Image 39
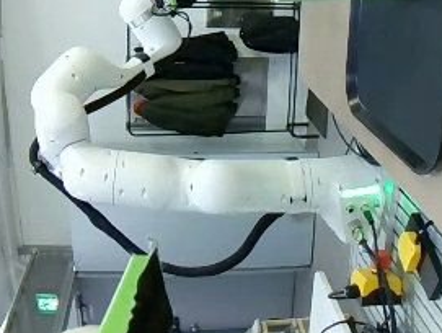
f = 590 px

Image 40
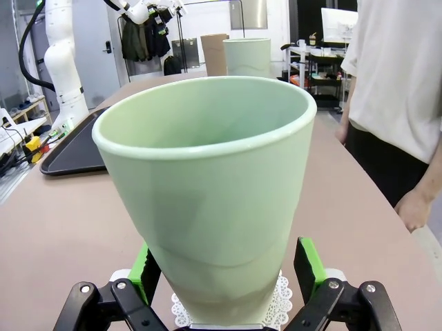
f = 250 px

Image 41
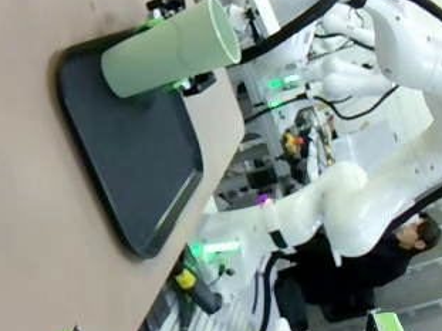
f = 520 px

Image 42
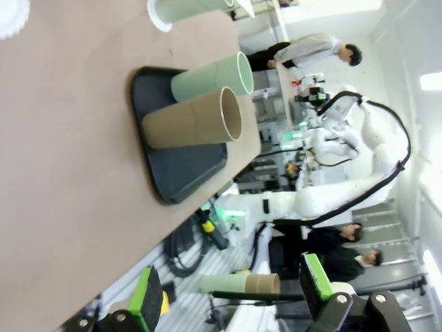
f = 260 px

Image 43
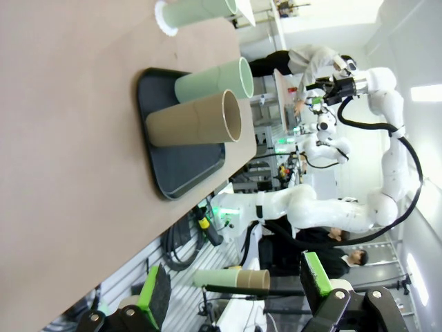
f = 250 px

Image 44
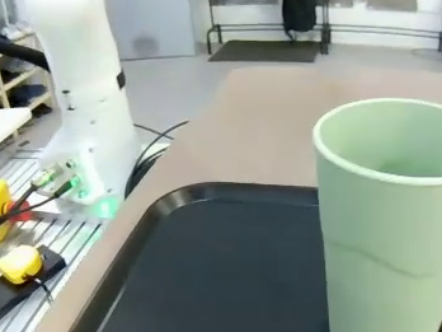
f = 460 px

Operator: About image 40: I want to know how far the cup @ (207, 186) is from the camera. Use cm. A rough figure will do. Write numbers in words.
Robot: six centimetres
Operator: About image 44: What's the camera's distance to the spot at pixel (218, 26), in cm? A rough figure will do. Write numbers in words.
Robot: four hundred nineteen centimetres
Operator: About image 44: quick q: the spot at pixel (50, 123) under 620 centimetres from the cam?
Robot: yes
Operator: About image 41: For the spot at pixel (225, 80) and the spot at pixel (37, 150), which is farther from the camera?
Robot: the spot at pixel (225, 80)
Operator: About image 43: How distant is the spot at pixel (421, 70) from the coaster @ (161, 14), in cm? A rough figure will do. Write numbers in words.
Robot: three hundred forty-nine centimetres
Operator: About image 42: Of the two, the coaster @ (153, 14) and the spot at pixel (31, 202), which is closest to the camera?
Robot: the spot at pixel (31, 202)
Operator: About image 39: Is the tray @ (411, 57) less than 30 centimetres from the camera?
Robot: no
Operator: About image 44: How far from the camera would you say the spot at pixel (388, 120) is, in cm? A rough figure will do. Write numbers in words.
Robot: twenty-three centimetres
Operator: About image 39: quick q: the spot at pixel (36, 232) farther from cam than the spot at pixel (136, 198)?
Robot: yes
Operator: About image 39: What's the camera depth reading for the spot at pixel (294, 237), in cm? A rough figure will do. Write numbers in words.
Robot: four hundred eighty-four centimetres
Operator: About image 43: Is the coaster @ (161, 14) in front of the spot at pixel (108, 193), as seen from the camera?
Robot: no
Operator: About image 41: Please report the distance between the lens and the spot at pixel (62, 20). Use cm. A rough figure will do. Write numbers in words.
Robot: fifty-seven centimetres
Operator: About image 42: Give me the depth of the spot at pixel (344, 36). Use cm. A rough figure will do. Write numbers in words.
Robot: four hundred seven centimetres
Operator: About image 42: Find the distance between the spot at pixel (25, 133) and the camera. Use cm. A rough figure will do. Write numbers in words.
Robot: twenty-five centimetres
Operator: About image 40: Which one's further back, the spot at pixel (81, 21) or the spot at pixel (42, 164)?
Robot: the spot at pixel (81, 21)
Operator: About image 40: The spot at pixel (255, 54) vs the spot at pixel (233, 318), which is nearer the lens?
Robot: the spot at pixel (233, 318)
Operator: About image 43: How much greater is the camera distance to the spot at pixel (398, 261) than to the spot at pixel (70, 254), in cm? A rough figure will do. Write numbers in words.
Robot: two hundred eighty-two centimetres
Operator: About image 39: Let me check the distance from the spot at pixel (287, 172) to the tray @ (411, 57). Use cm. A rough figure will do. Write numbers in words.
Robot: fifty-one centimetres
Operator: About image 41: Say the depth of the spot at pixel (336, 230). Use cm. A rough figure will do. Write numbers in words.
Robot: one hundred three centimetres
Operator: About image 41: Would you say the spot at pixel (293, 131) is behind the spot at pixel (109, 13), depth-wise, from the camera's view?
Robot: yes
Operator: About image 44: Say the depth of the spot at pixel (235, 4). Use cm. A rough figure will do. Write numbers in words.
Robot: four hundred four centimetres
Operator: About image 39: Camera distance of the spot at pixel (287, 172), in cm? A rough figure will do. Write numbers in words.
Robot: one hundred thirteen centimetres
